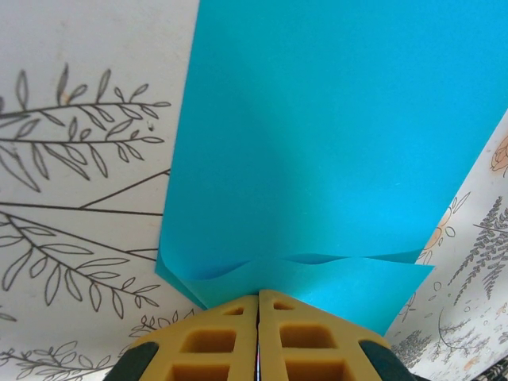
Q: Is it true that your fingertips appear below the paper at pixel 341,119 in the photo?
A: yes
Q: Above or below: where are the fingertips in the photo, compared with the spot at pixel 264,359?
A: above
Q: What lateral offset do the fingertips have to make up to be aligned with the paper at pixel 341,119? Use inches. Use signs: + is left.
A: -0.8
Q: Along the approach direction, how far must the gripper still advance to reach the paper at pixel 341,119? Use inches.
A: 0.2
